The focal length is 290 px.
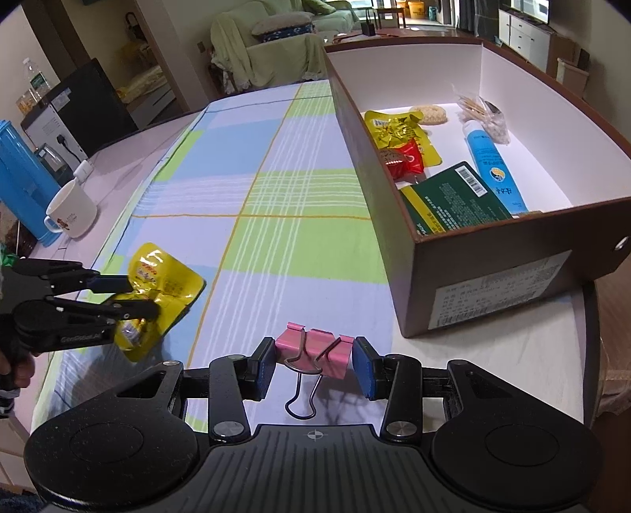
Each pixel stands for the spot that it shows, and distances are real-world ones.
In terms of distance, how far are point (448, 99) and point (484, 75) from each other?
3.01 inches

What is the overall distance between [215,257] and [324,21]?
128.68 inches

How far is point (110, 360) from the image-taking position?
26.0 centimetres

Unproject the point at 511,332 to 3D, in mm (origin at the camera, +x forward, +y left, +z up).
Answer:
(191, -155, -46)

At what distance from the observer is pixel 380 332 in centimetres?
21.9

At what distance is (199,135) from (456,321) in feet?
1.69

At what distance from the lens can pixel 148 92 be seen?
8.550ft

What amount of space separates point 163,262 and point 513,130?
0.47m

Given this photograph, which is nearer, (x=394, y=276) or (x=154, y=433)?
(x=154, y=433)

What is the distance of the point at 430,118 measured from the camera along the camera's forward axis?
33.8 centimetres

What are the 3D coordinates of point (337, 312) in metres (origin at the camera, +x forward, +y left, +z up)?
(0.237, -0.019, -0.031)

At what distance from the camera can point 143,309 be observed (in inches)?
9.38

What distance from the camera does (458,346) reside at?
19.8 centimetres

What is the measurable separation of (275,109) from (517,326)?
0.49m

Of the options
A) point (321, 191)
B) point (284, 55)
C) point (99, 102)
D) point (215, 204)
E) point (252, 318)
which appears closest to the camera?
point (252, 318)

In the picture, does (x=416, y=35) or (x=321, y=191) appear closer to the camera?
(x=321, y=191)

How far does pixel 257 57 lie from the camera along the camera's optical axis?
1.61 meters

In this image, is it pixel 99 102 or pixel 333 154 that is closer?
pixel 333 154

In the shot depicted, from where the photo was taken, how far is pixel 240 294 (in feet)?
0.88

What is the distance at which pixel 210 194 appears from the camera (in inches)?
14.32

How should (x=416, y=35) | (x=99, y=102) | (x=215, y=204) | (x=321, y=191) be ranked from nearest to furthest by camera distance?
(x=321, y=191)
(x=215, y=204)
(x=99, y=102)
(x=416, y=35)

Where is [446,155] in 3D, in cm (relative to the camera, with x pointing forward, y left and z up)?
(30.8, -15.9, 14.2)

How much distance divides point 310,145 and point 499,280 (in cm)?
30.7
